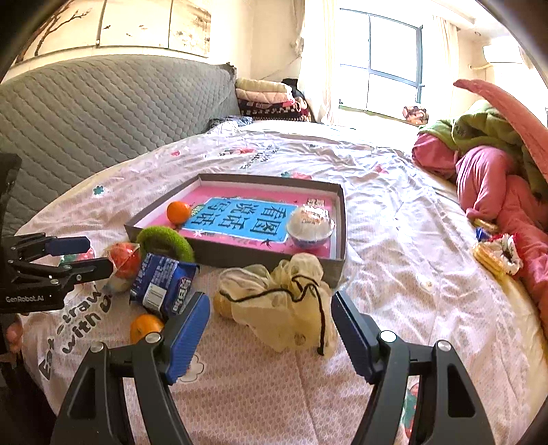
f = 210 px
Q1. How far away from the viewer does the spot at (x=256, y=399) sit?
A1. about 11.9 centimetres

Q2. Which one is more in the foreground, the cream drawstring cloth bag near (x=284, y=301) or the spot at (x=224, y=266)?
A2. the cream drawstring cloth bag near (x=284, y=301)

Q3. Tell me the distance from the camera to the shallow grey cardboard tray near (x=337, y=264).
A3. about 19.6 centimetres

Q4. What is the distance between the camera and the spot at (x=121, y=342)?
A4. about 14.7 centimetres

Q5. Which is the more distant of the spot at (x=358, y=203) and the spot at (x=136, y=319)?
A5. the spot at (x=358, y=203)

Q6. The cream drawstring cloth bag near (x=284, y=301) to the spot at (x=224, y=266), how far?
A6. about 12.1 centimetres

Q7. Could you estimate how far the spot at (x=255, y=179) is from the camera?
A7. about 41.1 centimetres

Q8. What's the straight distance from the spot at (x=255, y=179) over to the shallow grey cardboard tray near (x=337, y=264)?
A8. about 27.6 centimetres

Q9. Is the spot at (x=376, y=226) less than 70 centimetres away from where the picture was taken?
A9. yes

